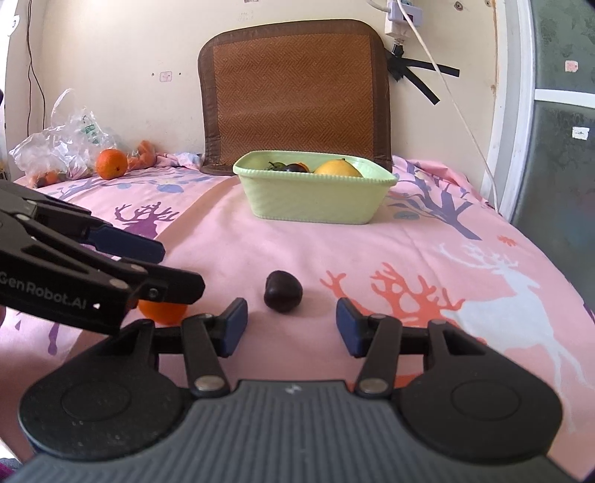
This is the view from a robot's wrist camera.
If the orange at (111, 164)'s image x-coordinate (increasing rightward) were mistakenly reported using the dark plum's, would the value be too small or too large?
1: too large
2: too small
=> 1
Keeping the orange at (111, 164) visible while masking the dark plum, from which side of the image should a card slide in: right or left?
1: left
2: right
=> 2
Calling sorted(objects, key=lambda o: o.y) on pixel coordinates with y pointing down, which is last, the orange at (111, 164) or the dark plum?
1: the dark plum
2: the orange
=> 1
